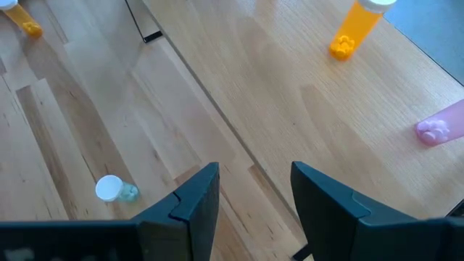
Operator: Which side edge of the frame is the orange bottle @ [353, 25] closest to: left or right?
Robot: Right
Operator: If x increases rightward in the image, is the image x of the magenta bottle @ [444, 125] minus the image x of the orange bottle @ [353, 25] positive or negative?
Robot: Positive
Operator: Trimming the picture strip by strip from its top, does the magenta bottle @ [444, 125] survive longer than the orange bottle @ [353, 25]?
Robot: Yes
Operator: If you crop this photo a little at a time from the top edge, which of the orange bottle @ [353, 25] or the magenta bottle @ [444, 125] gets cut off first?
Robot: The orange bottle
